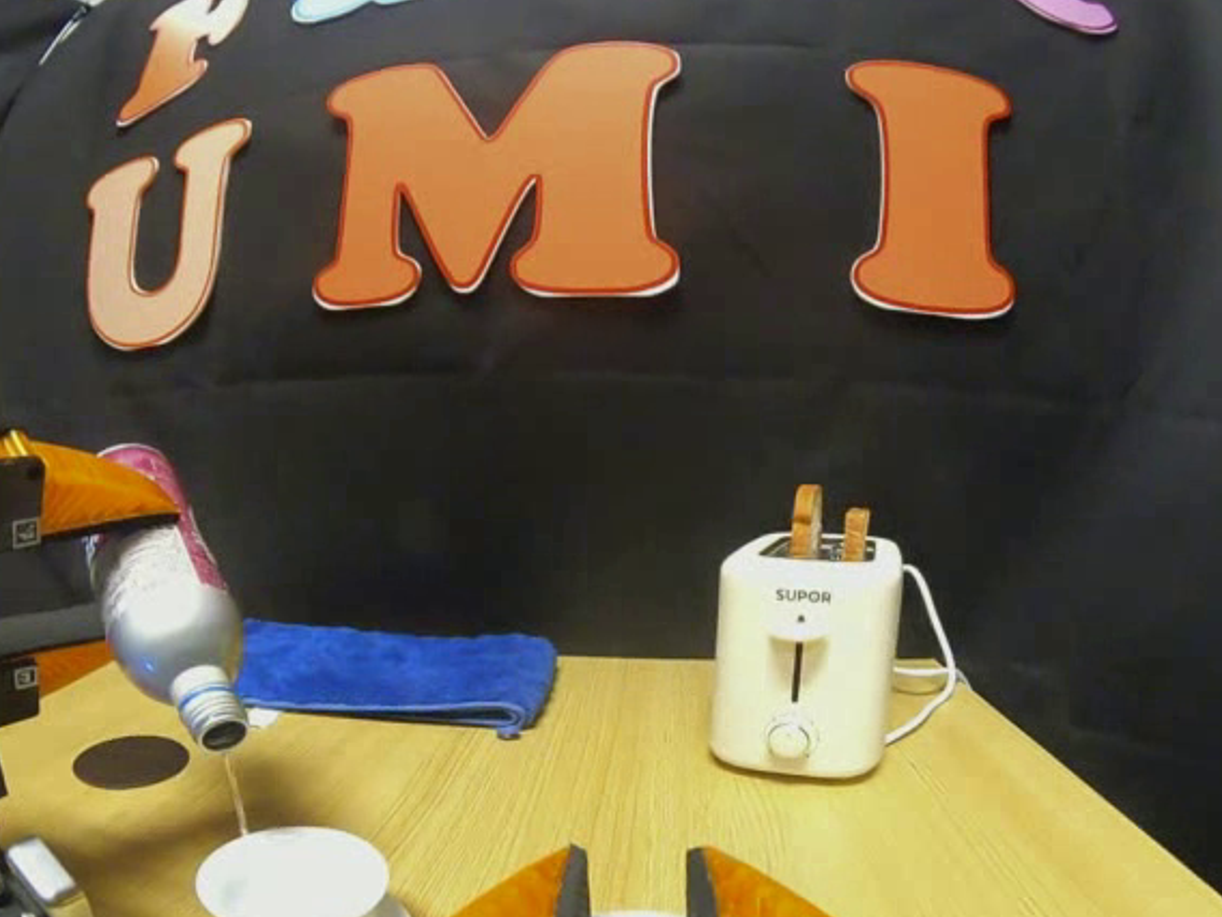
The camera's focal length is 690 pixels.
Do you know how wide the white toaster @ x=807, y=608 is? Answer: About 11.9 cm.
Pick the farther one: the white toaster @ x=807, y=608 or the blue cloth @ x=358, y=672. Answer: The blue cloth.
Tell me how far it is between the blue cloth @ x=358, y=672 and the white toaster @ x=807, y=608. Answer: About 42.2 cm.
